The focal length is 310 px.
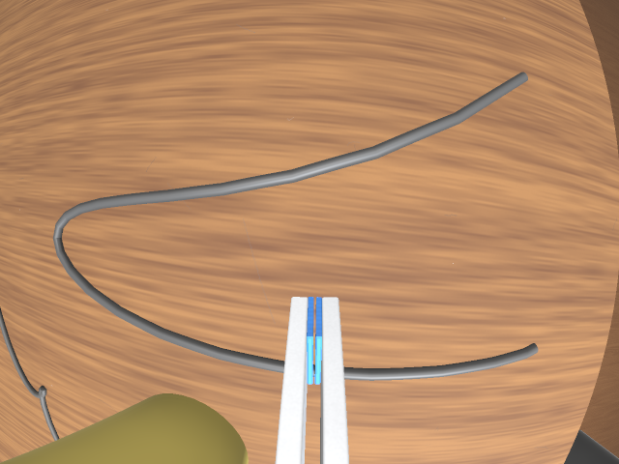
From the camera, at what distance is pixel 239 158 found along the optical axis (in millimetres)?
118

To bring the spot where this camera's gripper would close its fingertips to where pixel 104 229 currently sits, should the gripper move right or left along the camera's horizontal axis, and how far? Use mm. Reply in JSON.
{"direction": "left", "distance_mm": 95}

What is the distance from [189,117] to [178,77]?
2.3 cm

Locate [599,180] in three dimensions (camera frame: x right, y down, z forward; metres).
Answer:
(0.146, -0.026, 0.107)

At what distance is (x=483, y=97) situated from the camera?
0.356 feet

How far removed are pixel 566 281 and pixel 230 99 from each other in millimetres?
170

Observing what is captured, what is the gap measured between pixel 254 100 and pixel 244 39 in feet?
0.112

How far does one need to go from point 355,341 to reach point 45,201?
170 millimetres

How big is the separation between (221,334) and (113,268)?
5.9 cm

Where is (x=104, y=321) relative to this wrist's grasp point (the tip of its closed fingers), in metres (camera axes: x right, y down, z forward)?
(-0.098, 0.013, 0.023)

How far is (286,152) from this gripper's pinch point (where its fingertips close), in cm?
6.4

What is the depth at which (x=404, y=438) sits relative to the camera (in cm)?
11.0

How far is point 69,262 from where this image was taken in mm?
119

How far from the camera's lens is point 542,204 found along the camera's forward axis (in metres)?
0.110

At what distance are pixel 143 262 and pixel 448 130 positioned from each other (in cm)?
13.8

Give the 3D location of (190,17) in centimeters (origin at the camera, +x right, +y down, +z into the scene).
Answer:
(-6.0, -10.8, 12.3)

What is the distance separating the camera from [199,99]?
0.121 meters

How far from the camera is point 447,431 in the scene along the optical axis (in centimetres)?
10.9

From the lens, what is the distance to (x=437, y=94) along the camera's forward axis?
11.4 centimetres

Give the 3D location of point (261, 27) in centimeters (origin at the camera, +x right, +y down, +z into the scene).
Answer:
(-2.2, -9.4, 12.0)

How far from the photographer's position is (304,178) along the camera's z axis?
0.113 m
